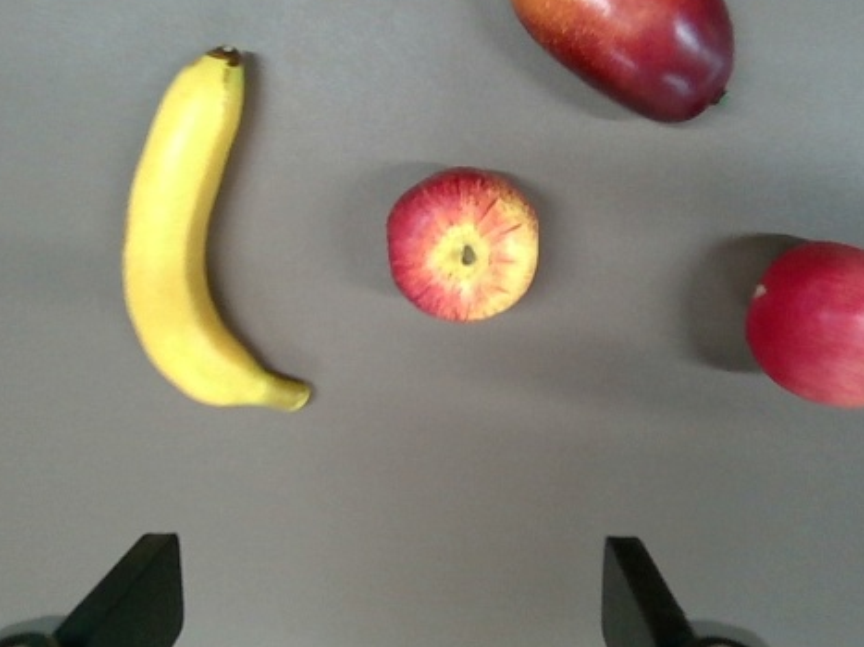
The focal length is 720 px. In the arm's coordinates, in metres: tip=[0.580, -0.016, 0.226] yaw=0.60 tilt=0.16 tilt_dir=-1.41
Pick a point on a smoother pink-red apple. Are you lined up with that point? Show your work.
Smoother pink-red apple: at (844, 324)
Going straight down, the gripper lands at: (447, 319)
Offset right in the image ≈ 0.176 m
Offset up in the image ≈ 0.016 m
Image right, in the arm's axes = (cos(yaw), sin(yaw)) = (cos(0.60), sin(0.60)) = (0.825, 0.565)
Image up, in the arm's axes = (-sin(yaw), cos(yaw)) = (-0.565, 0.825)
Move = offset right × image right + offset up × image up = 0.176 × (0.825, 0.565) + 0.016 × (-0.565, 0.825) = (0.136, 0.113) m
New position = tip + move = (0.580, -0.016) + (0.136, 0.113) = (0.716, 0.097) m
Distance to move = √(0.136² + 0.113²) = 0.177 m
Lined up (within 0.02 m)? 0.177 ≥ 0.02, so no
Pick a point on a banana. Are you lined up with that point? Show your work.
Banana: at (185, 339)
Going straight down, the gripper lands at: (447, 319)
Offset right in the image ≈ -0.134 m
Offset up in the image ≈ -0.001 m
Image right, in the arm's axes = (cos(yaw), sin(yaw)) = (cos(0.60), sin(0.60)) = (0.825, 0.565)
Image up, in the arm's axes = (-sin(yaw), cos(yaw)) = (-0.565, 0.825)
Move = offset right × image right + offset up × image up = -0.134 × (0.825, 0.565) + (-0.001) × (-0.565, 0.825) = (-0.110, -0.077) m
New position = tip + move = (0.580, -0.016) + (-0.110, -0.077) = (0.470, -0.093) m
Distance to move = √((-0.110)² + (-0.077)²) = 0.134 m
Lined up (within 0.02 m)? 0.134 ≥ 0.02, so no
